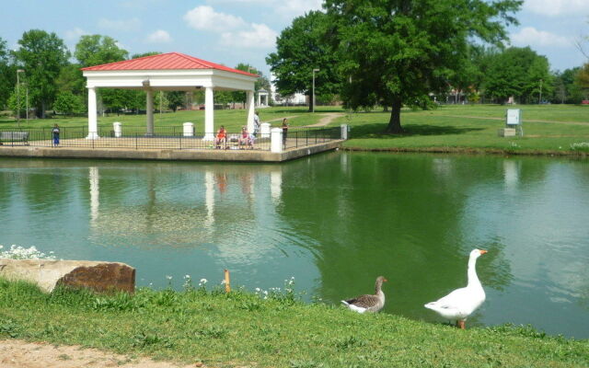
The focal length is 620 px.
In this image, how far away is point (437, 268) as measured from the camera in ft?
37.8

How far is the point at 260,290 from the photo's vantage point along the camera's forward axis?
9797 mm

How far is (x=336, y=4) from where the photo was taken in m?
42.5

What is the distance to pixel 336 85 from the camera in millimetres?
78938

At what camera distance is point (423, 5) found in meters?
39.4

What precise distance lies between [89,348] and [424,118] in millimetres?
56491

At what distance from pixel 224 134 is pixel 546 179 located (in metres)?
16.4

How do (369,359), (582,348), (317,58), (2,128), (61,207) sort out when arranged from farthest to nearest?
(317,58) > (2,128) > (61,207) > (582,348) > (369,359)

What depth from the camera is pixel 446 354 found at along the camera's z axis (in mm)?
5898

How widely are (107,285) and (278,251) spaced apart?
17.2 feet

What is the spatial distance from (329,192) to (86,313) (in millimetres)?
14233

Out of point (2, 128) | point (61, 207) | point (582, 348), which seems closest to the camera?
point (582, 348)

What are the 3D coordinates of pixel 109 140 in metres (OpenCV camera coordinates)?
(-11.09, -2.63, 37.38)

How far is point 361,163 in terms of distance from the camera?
3114cm

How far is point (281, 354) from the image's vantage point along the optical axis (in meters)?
5.62

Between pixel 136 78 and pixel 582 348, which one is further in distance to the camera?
pixel 136 78

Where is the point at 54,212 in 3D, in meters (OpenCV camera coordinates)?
(-6.52, 0.76, 16.92)

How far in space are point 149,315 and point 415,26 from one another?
117 feet

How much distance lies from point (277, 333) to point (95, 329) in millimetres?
1831

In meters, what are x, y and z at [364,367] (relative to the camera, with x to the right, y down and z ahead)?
(0.59, 1.54, 5.21)

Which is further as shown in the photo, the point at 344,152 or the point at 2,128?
the point at 2,128

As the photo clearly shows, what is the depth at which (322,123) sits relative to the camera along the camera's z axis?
5750cm

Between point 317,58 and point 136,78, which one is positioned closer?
point 136,78
